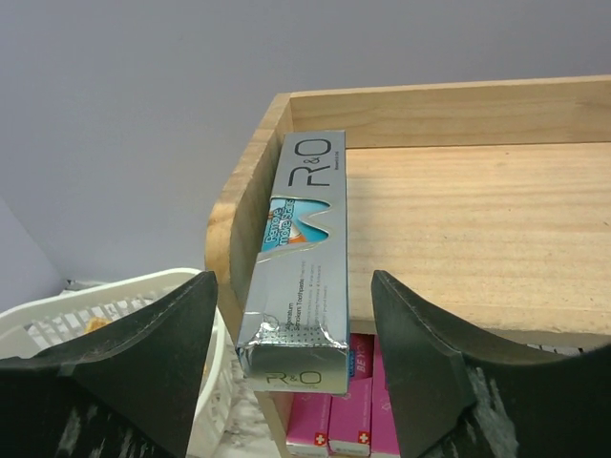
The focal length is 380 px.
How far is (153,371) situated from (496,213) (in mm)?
241

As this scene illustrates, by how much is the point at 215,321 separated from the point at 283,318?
1.385 ft

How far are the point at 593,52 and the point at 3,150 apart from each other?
89.9cm

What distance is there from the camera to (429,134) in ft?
1.068

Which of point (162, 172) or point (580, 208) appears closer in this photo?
point (580, 208)

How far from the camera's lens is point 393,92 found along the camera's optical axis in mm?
310

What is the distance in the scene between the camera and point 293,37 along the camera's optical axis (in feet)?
1.468

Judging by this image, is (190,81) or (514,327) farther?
(190,81)

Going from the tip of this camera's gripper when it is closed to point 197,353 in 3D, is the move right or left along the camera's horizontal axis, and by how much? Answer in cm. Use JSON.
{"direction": "left", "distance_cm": 3.0}

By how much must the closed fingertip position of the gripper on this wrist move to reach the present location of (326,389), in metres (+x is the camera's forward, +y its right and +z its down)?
(0.015, 0.014, 0.050)

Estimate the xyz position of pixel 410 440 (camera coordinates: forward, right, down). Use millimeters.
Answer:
(96, 26, 54)

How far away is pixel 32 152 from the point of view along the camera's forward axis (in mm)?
659

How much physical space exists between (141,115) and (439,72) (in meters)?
0.426

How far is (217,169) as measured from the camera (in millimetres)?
601

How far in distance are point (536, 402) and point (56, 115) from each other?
730mm

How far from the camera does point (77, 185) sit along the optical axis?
27.19 inches

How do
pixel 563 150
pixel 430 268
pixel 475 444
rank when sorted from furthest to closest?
pixel 563 150 → pixel 430 268 → pixel 475 444

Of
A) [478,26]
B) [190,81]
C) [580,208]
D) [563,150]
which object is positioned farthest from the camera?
[190,81]

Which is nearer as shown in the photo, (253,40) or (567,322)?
(567,322)

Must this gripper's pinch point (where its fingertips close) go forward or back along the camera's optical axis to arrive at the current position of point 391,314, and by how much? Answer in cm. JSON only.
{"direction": "back", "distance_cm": 3.5}

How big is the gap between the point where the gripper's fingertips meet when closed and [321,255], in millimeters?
43

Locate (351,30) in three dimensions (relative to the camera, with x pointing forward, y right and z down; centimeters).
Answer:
(42.8, 5.0, -23.1)

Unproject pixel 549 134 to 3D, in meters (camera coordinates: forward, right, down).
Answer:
(0.311, 0.202, -0.081)

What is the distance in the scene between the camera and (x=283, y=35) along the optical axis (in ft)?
1.473

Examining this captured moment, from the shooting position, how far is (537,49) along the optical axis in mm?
403

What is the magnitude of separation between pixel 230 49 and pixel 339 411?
1.434ft

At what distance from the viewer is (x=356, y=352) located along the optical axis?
396 mm
